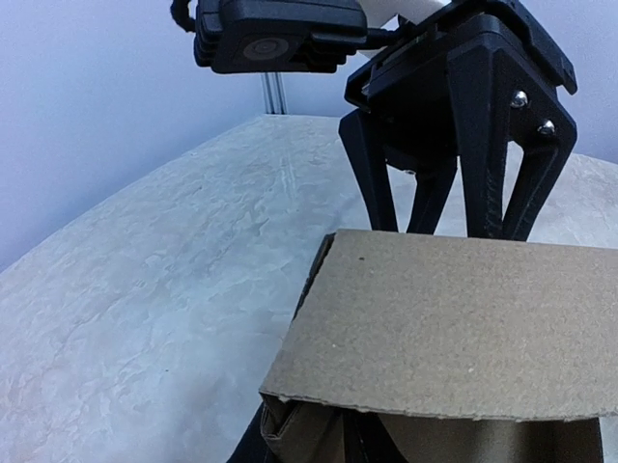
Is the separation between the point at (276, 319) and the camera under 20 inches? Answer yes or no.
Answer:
Yes.
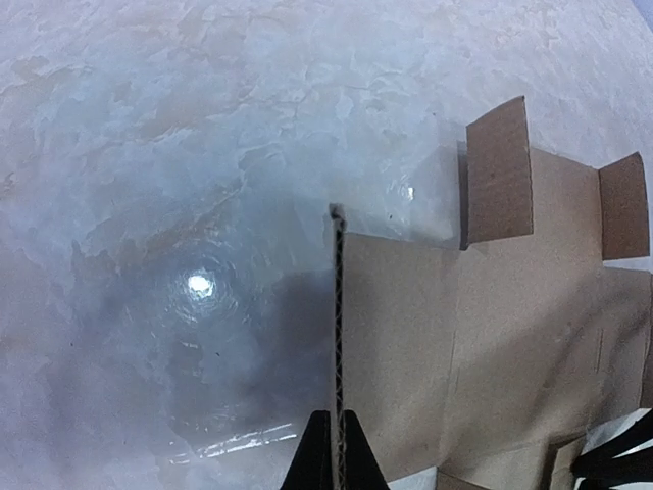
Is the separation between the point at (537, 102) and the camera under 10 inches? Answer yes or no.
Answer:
Yes.
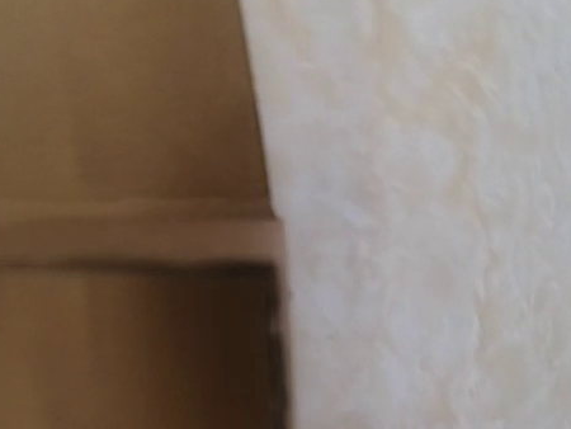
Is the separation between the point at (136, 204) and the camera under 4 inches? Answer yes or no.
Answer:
No.
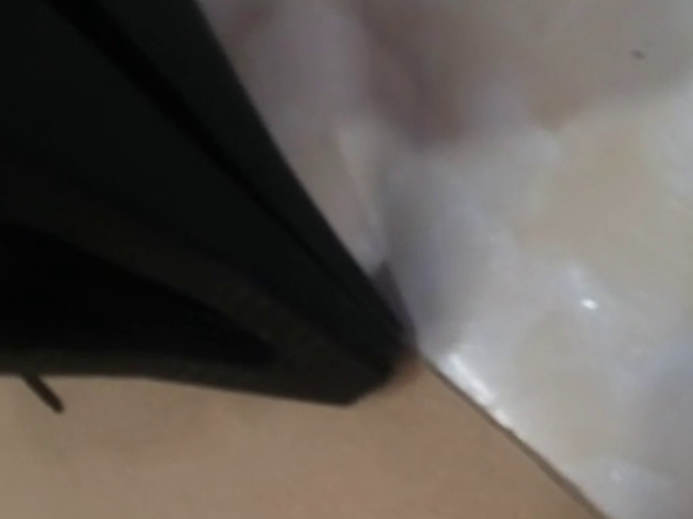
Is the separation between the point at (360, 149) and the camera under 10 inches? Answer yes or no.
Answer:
Yes.
